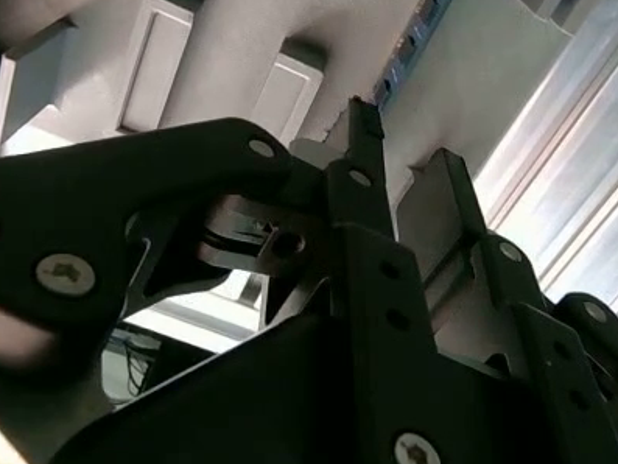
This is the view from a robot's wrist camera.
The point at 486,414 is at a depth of 3 inches.
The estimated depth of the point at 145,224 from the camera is 4 inches.
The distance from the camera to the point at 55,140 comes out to 10 inches.
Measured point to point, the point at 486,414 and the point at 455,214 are 2 inches apart.
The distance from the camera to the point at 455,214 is 5 inches.
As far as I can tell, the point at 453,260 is 5 inches from the camera.
